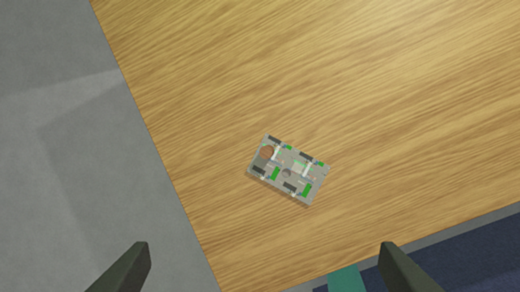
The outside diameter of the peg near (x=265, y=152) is 19 mm.
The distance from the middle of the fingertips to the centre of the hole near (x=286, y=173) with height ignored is 22 mm.
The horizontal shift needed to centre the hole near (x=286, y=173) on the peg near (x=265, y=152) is 41 mm.
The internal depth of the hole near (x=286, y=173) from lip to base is 7 mm.
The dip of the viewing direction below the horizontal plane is 80 deg.
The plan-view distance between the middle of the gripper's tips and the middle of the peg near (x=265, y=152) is 46 mm.
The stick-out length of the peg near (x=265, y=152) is 29 mm.
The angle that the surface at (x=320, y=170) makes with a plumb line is 90 deg.
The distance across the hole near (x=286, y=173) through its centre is 14 mm.
